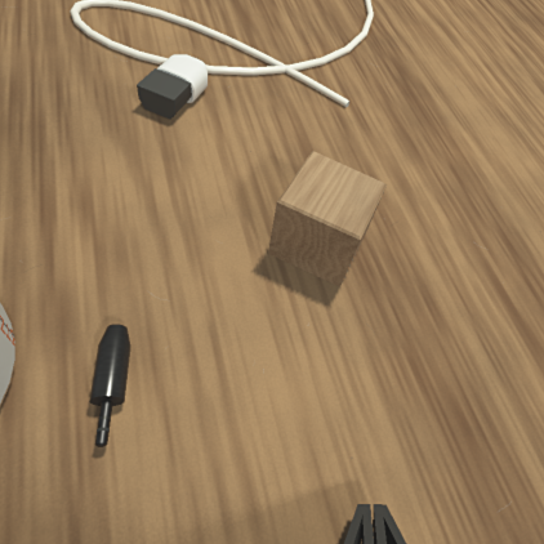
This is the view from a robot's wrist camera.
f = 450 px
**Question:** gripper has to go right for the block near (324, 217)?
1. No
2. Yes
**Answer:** 1

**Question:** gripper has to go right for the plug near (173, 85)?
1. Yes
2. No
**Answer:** 2

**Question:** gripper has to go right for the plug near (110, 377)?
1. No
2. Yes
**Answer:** 1

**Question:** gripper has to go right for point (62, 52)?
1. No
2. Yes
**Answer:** 1

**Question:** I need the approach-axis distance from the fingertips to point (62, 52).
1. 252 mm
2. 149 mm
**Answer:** 2

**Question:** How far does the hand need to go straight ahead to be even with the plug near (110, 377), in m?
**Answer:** 0.013 m.

